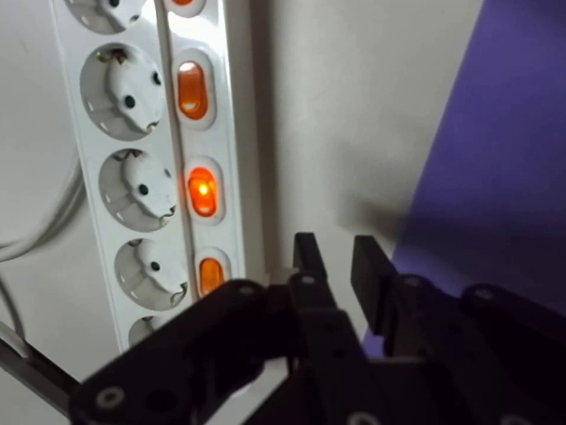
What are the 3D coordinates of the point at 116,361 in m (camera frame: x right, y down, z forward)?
(-0.035, 0.032, 0.090)

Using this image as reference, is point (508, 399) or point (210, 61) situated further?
point (210, 61)

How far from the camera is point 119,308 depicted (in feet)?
0.70

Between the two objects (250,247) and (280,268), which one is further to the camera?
(280,268)

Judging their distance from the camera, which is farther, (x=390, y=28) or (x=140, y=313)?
(x=140, y=313)

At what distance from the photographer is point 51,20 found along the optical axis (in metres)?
0.21

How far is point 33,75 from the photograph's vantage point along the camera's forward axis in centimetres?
22.7

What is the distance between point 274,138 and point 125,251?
90mm

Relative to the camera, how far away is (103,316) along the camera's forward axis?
279 mm

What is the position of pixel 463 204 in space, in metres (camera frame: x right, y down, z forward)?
(0.081, -0.004, 0.199)

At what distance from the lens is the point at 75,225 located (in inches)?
10.10

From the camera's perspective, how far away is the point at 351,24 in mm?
183

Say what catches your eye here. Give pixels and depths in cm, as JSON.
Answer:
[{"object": "lit switch", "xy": [203, 192], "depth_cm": 18.3}]

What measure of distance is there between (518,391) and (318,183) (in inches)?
5.61

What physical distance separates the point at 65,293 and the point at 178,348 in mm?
224

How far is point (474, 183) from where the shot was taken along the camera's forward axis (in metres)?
0.19

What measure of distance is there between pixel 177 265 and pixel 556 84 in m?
0.17

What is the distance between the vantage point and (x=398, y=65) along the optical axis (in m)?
0.18
